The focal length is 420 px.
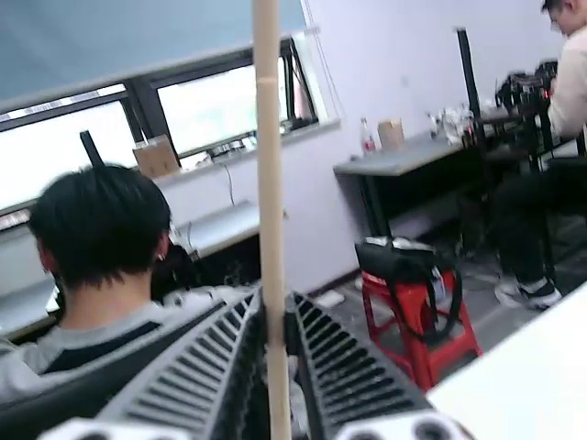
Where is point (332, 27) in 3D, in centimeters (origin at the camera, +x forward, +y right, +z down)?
(244.6, 28.0, -110.1)

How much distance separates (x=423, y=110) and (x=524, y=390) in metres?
2.51

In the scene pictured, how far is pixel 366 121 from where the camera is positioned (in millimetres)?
2598

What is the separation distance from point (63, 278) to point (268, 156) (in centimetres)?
59.9

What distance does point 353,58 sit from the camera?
251.8 cm

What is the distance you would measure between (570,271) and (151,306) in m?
2.03

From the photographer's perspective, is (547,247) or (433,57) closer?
(547,247)

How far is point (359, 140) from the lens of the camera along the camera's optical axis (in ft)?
8.52

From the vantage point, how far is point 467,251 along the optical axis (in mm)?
2384

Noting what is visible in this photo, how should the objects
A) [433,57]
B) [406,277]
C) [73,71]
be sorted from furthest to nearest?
[433,57], [73,71], [406,277]

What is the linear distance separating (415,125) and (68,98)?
2032mm

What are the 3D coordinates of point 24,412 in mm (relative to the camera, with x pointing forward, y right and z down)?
(469, -293, 221)

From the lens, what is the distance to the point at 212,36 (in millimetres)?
2212

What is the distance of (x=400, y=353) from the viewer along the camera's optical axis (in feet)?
5.71

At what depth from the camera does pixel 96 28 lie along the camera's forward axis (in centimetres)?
200.6

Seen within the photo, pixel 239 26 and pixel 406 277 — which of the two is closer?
pixel 406 277

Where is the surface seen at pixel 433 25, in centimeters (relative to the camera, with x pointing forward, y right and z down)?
(270.2, 96.0, -122.7)

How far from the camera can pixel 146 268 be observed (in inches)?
25.82

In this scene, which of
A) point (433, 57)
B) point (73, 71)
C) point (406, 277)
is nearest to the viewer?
point (406, 277)

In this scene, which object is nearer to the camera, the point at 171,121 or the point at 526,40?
the point at 171,121

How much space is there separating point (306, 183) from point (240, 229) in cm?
83.3

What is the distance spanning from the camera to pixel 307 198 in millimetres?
2501

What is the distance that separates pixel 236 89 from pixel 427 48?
130.2 cm
